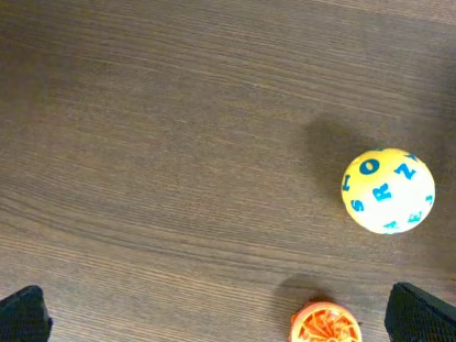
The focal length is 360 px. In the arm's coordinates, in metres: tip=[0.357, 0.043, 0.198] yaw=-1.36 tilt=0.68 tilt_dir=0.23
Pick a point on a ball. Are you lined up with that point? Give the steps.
Ball: at (387, 180)
Spot straight below the gripper: (223, 273)
Error right in the picture ≈ 0.114 m
Error up in the picture ≈ 0.066 m
Picture right, in the arm's axes = (cos(yaw), sin(yaw)) = (cos(-1.36), sin(-1.36)) = (0.209, -0.978)
Picture up, in the arm's axes = (-sin(yaw), cos(yaw)) = (0.978, 0.209)
Move = error right × picture right + error up × picture up = 0.114 × (0.209, -0.978) + 0.066 × (0.978, 0.209) = (0.088, -0.098) m
New position = tip + move = (0.357, 0.043) + (0.088, -0.098) = (0.445, -0.055) m
Length of the move = √(0.088² + (-0.098)²) = 0.132 m
Lined up (within 0.02 m)? 0.132 ≥ 0.02, so no
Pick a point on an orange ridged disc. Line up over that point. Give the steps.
Orange ridged disc: at (325, 331)
Spot straight below the gripper: (223, 273)
Error right in the picture ≈ 0.076 m
Error up in the picture ≈ -0.041 m
Picture right, in the arm's axes = (cos(yaw), sin(yaw)) = (cos(-1.36), sin(-1.36)) = (0.209, -0.978)
Picture up, in the arm's axes = (-sin(yaw), cos(yaw)) = (0.978, 0.209)
Move = error right × picture right + error up × picture up = 0.076 × (0.209, -0.978) + (-0.041) × (0.978, 0.209) = (-0.024, -0.083) m
New position = tip + move = (0.357, 0.043) + (-0.024, -0.083) = (0.333, -0.040) m
Length of the move = √((-0.024)² + (-0.083)²) = 0.086 m
Lined up before the move (within 0.02 m)? 0.086 ≥ 0.02, so no
